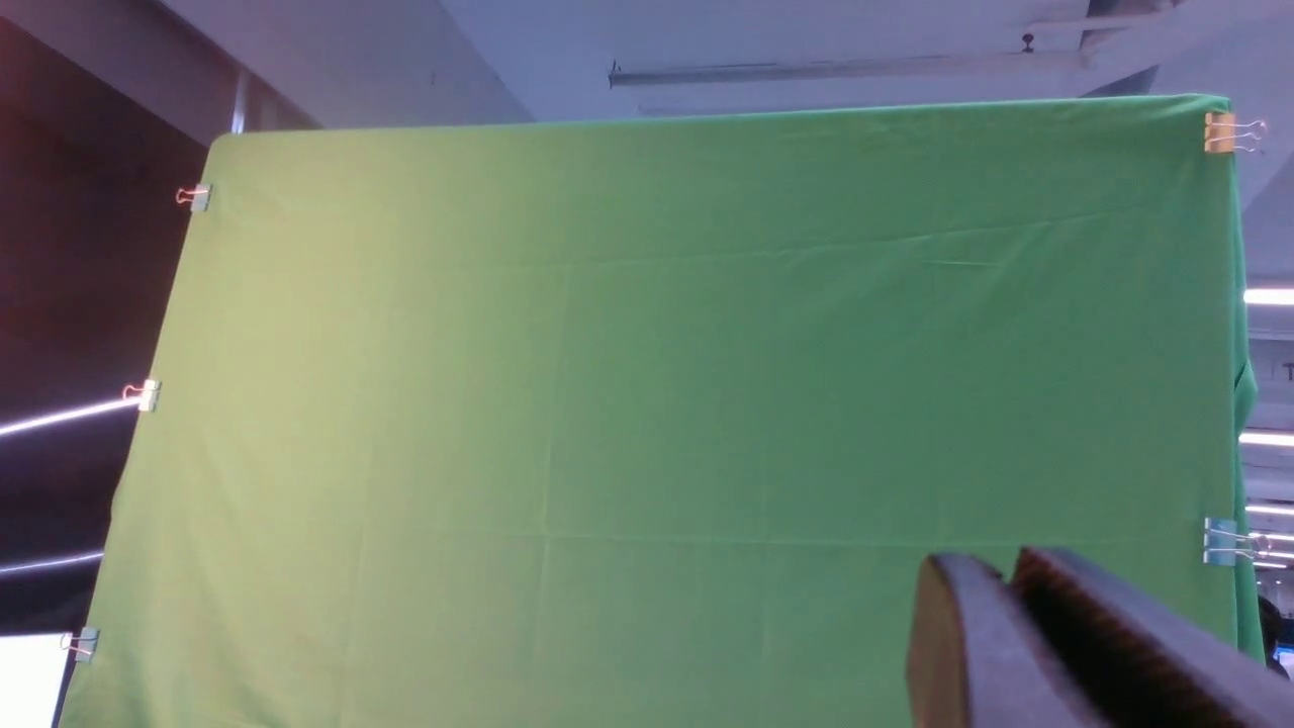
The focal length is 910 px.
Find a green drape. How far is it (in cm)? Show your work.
Pixel: (657, 403)
Opposite edges: (131, 448), (1252, 403)
Size in the image = √((1252 - 131)² + (448 - 403)²) = 1122 px
Actual size ≈ 99.9 cm
Depth = focal length · actual size / size in the image = 910 · 99.9 / 1122 = 81.0 cm
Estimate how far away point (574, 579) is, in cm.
77.3
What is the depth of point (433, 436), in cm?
84.3
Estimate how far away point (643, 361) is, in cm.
80.0
